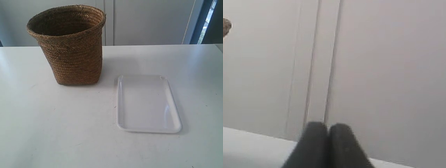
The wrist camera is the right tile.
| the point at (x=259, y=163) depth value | 703 mm. |
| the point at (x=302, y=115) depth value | 1141 mm. |
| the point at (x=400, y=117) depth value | 1038 mm. |
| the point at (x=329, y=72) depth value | 1085 mm. |
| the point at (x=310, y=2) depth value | 1061 mm. |
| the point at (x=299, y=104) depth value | 1137 mm. |
